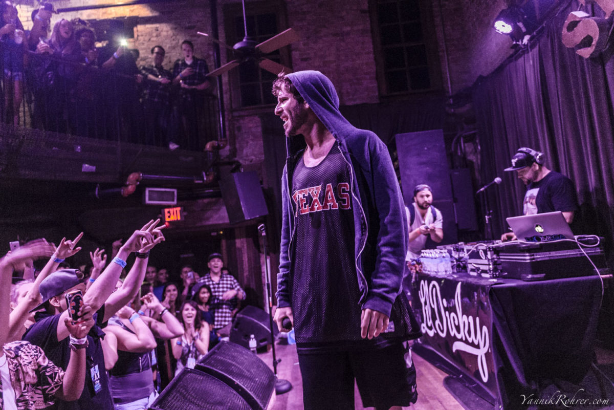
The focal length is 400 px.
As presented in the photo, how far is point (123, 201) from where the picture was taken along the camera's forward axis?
25.3 feet

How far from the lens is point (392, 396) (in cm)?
135

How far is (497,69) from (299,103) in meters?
6.21

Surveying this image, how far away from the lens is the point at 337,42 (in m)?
8.57

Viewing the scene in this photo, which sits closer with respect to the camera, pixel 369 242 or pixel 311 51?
pixel 369 242

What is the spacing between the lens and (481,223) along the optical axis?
24.5ft

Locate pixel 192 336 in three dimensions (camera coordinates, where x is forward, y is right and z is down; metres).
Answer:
(4.81, -1.39, 1.59)

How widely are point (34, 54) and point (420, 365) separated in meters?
6.61

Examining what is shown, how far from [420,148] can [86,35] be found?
19.8ft

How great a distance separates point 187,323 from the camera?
4.85m

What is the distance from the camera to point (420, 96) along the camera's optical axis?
8.41 metres

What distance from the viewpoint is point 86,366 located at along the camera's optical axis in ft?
7.23

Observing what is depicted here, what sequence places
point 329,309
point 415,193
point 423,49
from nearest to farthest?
point 329,309
point 415,193
point 423,49

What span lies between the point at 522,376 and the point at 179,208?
6.90 metres

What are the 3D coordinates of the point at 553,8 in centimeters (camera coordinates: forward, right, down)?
(502, 311, -247)

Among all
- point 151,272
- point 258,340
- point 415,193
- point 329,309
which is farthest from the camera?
point 151,272

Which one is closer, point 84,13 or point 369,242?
point 369,242

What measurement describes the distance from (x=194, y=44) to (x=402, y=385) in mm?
8887

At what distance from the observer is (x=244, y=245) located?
8141 mm

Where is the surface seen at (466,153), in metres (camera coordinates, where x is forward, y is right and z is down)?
(7.90, 3.16, -1.02)

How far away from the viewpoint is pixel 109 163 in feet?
21.4

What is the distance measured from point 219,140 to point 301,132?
6728 mm

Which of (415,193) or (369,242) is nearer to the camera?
(369,242)
